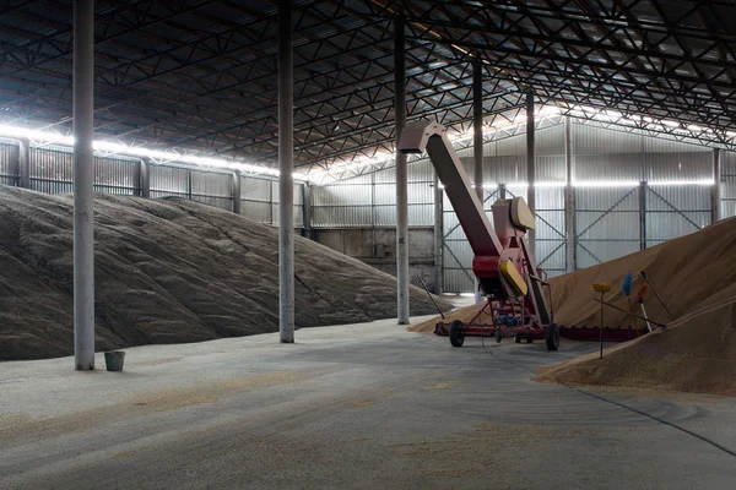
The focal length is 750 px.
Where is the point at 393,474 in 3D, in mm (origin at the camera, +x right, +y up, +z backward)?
(218, -1998, -6477)

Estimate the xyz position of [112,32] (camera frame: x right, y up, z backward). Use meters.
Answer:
(-8.31, 6.91, -24.22)

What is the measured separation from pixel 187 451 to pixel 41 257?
14.1 metres

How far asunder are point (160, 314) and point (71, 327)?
302 centimetres

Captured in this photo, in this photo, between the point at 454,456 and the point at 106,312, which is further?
the point at 106,312

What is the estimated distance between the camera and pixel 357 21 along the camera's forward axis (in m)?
26.5

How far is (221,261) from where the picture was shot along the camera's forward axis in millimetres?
26422

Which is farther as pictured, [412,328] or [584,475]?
[412,328]

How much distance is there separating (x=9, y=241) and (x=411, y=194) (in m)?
31.1

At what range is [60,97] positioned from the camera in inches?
1179

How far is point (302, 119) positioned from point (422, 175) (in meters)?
12.7

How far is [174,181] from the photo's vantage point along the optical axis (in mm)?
42469

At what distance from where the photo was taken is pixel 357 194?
164 feet

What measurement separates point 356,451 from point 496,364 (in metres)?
7.76

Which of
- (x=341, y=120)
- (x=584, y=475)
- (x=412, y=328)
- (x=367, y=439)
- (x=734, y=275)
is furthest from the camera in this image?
(x=341, y=120)

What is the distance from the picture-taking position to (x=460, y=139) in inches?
1810

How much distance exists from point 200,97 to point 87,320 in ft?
63.3

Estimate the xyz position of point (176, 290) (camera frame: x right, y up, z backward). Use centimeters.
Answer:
(-564, -135, -2191)

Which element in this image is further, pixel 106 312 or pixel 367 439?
pixel 106 312

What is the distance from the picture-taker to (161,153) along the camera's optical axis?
40406mm

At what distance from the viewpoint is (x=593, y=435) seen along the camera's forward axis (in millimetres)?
7895

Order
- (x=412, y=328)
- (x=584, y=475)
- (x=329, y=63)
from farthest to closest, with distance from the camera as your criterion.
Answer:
(x=329, y=63), (x=412, y=328), (x=584, y=475)

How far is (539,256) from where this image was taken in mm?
44719
